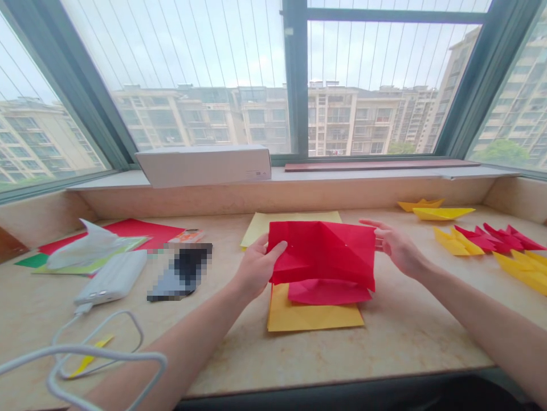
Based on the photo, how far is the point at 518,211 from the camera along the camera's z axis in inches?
19.59

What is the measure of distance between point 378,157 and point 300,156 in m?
0.379

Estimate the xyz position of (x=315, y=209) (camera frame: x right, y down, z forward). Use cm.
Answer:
(16.3, 2.1, 67.6)

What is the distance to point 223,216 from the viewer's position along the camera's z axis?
72.8 cm

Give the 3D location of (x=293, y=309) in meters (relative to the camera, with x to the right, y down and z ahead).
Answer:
(0.035, 0.225, 0.299)

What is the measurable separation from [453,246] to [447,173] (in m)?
0.394

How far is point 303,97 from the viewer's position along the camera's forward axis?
659 mm

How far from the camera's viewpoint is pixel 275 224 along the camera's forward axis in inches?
13.56

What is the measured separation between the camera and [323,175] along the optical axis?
644mm

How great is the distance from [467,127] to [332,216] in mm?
836

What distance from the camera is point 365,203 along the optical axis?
64.7 centimetres

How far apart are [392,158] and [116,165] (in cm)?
121.7

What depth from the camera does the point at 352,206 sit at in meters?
0.658

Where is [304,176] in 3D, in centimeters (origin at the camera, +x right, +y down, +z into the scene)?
(11.7, -14.2, 64.7)

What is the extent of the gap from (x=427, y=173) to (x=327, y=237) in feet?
1.875

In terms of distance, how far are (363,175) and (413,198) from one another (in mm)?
240

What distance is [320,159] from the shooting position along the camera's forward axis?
807 mm

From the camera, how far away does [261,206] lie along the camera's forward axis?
27.33 inches
